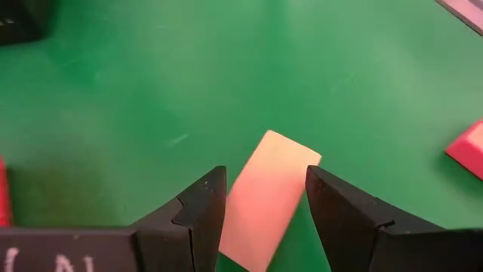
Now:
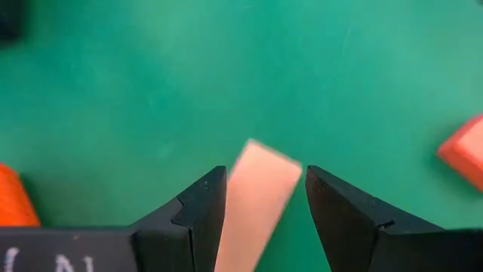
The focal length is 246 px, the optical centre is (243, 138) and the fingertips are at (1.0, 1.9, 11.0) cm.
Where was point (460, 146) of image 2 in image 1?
[469, 141]
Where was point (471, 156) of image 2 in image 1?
[479, 151]
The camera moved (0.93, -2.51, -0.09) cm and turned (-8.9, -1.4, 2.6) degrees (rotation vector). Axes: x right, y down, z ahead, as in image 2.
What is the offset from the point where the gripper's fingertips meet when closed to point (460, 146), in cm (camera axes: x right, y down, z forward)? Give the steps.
In image 1: (469, 141)
Lens distortion: small
Corrected for the turn = (469, 141) rotated by (8.9, 1.4, -2.6) degrees = (483, 91)
Disparity in y = 91 - 146 = -55 px
Pixels from centre = 91 - 138 = -47 px
Depth = (focal length * move down - pixels from centre * move ahead) / disparity = (246 * (-2.51) - (-47) * (-0.09)) / (-55) = (-617.46 - 4.23) / (-55) = -621.69 / (-55) = 11.3 cm
Right of the camera ≈ 10.2 cm
Down from the camera ≈ 0.4 cm
Offset = (right, down, depth) - fingertips = (10.2, 0.4, 11.3) - (1.0, 1.9, 11.0) = (9.2, -1.5, 0.3) cm
Between the fingers? no
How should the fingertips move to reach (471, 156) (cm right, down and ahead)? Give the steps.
In image 1: (479, 151)
Lens distortion: small
Corrected for the turn = (479, 151) rotated by (8.9, 1.4, -2.6) degrees = (492, 101)
Disparity in y = 101 - 156 = -55 px
Pixels from centre = 101 - 138 = -37 px
Depth = (focal length * move down - pixels from centre * move ahead) / disparity = (246 * (-2.51) - (-37) * (-0.09)) / (-55) = (-617.46 - 3.33) / (-55) = -620.79 / (-55) = 11.3 cm
Right of the camera = (x - centre x) * depth / focal length = (471 - 243) * 11.3 / 246 = 10.5 cm
Down from the camera = (y - centre y) * depth / focal length = (156 - 138) * 11.3 / 246 = 0.8 cm
Offset = (right, down, depth) - fingertips = (10.5, 0.8, 11.3) - (1.0, 1.9, 11.0) = (9.5, -1.1, 0.3) cm
Between the fingers? no
